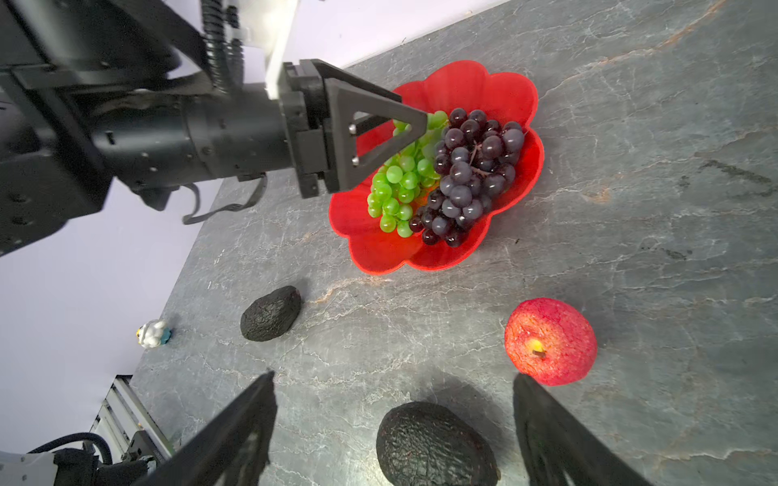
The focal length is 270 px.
- Can you tell me whether the gripper should move up or down in the image to get away from the red scalloped fruit bowl near (460, 86)?
= down
- Is the blackish avocado near (430, 449) found to the left or right of the red apple near (549, 335) in this wrist-cam image?
= left
- If the goal is to move the gripper toward the red scalloped fruit bowl near (460, 86), is the correct sideways direction left or right?
= right
- what vertical direction in the picture gets the gripper away from the blackish avocado near (430, 449), down or up?
= up
- Is the red scalloped fruit bowl near (460, 86) down or up from the red apple near (549, 335) as it appears in the image?
= up
- Would carrying the red apple near (549, 335) to the red scalloped fruit bowl near (460, 86) move it farther from the camera or closer to the camera?
= farther
- Versus the blackish avocado near (430, 449), is the red scalloped fruit bowl near (460, 86) closer or farther in camera depth?
= farther
